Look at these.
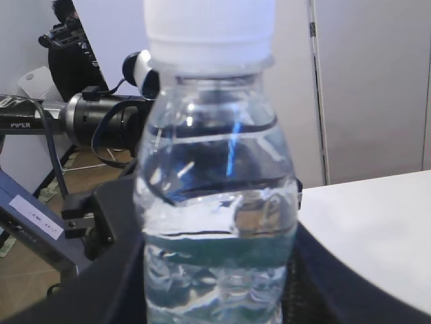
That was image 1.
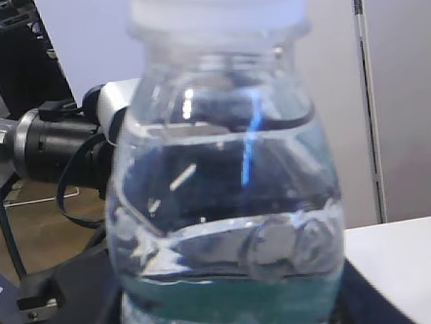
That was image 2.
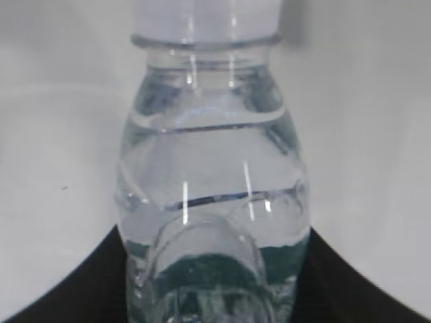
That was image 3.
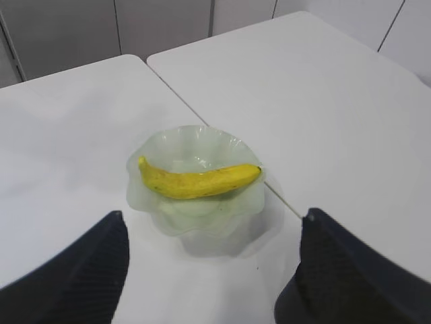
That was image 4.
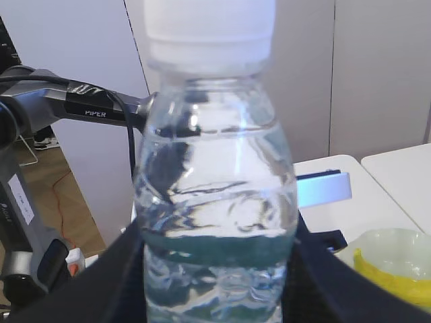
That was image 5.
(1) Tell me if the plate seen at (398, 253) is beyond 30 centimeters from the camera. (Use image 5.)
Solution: yes
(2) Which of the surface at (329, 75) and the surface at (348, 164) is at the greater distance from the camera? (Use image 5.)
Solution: surface at (329, 75)
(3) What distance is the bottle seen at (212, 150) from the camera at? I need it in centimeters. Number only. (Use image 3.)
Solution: 20.6
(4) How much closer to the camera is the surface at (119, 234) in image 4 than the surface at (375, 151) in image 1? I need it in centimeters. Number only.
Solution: 107.2
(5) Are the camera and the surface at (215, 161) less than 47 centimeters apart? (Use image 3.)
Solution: yes
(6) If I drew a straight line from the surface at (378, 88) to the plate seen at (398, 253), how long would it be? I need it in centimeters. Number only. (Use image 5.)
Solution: 76.7
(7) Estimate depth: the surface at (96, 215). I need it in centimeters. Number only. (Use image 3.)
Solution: 21.5
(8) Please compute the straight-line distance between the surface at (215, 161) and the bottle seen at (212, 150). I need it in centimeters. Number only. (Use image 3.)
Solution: 0.6
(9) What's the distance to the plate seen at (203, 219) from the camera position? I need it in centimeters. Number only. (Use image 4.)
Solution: 49.0
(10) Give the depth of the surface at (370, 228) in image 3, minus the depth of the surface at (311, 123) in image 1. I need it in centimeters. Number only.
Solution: -90.3
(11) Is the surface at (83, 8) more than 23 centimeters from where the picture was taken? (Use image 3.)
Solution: no
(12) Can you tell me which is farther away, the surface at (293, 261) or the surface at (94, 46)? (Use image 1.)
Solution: surface at (94, 46)
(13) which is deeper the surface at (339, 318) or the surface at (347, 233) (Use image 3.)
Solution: surface at (347, 233)
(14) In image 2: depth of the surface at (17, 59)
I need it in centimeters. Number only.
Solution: 226.0
